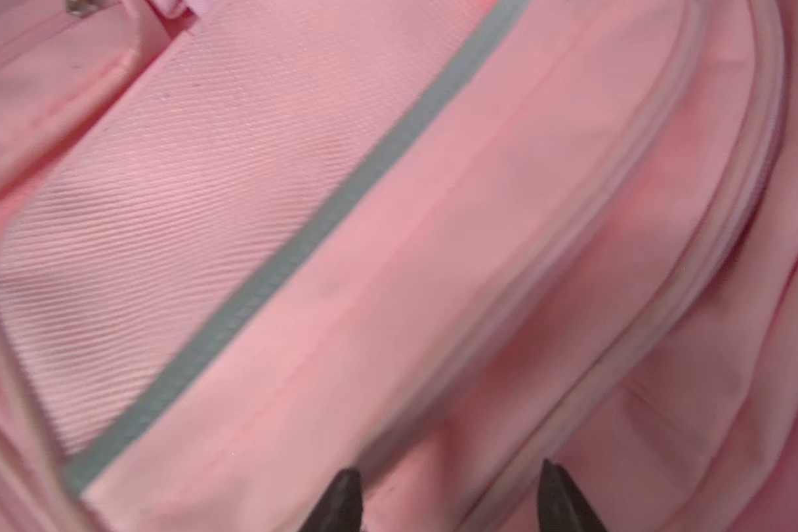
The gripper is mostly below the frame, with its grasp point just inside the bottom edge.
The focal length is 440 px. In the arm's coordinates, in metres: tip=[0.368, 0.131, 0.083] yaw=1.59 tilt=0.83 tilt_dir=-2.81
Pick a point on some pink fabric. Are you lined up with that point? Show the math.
Pink fabric: pixel (686, 271)
Spot straight below the gripper: (464, 496)
Error right in the picture ≈ 0.053 m
Error up in the picture ≈ 0.047 m
Picture right, in the arm's axes = (cos(yaw), sin(yaw)) = (cos(1.59), sin(1.59)) = (-0.019, 1.000)
Picture up, in the arm's axes = (-sin(yaw), cos(yaw)) = (-1.000, -0.019)
Move = error right × picture right + error up × picture up = 0.053 × (-0.019, 1.000) + 0.047 × (-1.000, -0.019) = (-0.048, 0.052) m
Target = tip + move = (0.368, 0.131) + (-0.048, 0.052) = (0.320, 0.183) m
Distance to move = √((-0.048)² + 0.052²) = 0.071 m
Lined up (within 0.02 m)? 0.071 ≥ 0.02, so no
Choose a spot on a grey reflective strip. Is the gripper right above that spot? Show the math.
Grey reflective strip: pixel (231, 317)
Spot straight below the gripper: (464, 496)
Error right in the picture ≈ -0.050 m
Error up in the picture ≈ 0.037 m
Picture right, in the arm's axes = (cos(yaw), sin(yaw)) = (cos(1.59), sin(1.59)) = (-0.019, 1.000)
Picture up, in the arm's axes = (-sin(yaw), cos(yaw)) = (-1.000, -0.019)
Move = error right × picture right + error up × picture up = -0.050 × (-0.019, 1.000) + 0.037 × (-1.000, -0.019) = (-0.036, -0.051) m
Target = tip + move = (0.368, 0.131) + (-0.036, -0.051) = (0.332, 0.080) m
Distance to move = √((-0.036)² + (-0.051)²) = 0.062 m
Lined up (within 0.02 m)? 0.062 ≥ 0.02, so no
